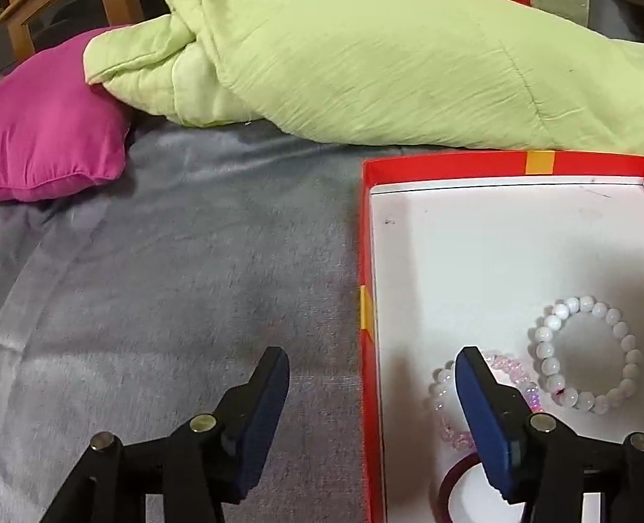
<question>How far from the camera would you say the surface at x=479, y=225 is (cm)? Roughly is fine. Format: JSON</question>
<answer>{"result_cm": 22}</answer>
<question>What's the camera depth reading for the rolled green quilt at x=428, y=56 (cm)? Roughly is fine. Format: JSON</question>
<answer>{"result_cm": 25}</answer>
<question>the depth at the surface at x=555, y=59 (cm)? Roughly is fine. Format: JSON</question>
<answer>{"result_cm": 23}</answer>
